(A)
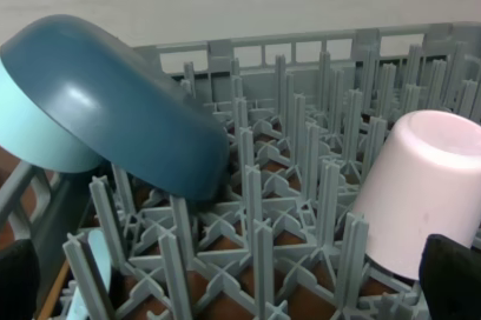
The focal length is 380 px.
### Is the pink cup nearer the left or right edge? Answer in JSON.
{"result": "right"}

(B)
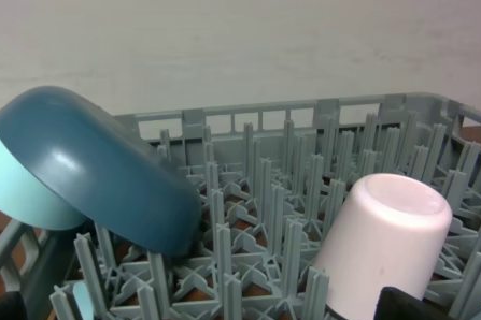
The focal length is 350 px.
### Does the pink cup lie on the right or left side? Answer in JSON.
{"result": "right"}

